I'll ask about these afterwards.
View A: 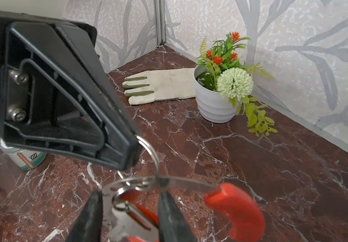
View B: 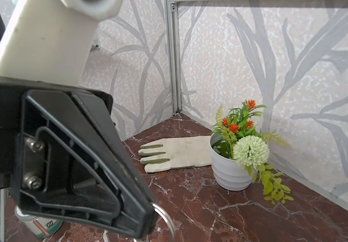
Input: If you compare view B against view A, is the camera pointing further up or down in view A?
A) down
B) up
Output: A
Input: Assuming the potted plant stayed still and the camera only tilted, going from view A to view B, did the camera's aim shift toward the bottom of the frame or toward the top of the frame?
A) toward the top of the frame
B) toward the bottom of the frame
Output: A
